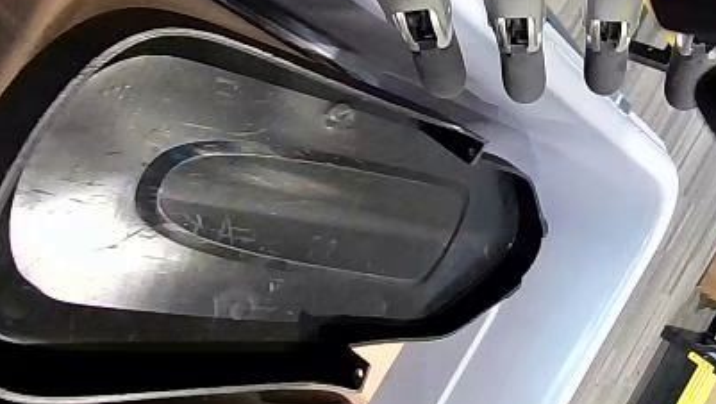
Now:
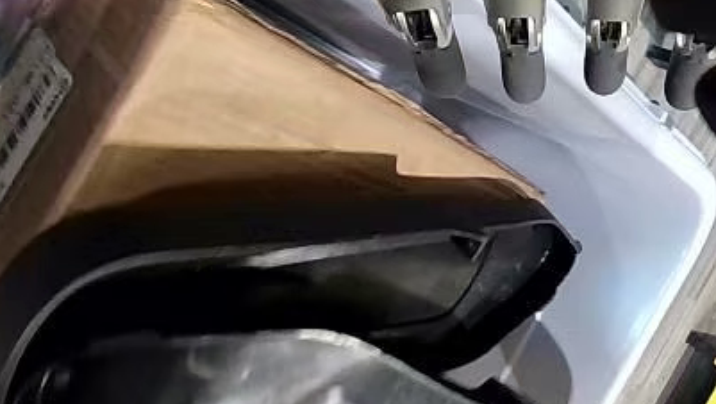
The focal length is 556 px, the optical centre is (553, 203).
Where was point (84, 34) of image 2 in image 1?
out of view
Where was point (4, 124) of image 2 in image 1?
out of view
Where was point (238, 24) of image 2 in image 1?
out of view
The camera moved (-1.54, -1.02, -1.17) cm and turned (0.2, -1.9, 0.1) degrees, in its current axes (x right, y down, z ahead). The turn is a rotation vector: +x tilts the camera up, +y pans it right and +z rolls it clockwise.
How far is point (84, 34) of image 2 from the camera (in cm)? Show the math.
Match in image 1: out of view, so can't triangulate
Depth ≈ 21.7 cm
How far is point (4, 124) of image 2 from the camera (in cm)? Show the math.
Match in image 1: out of view, so can't triangulate
Depth ≈ 23.1 cm
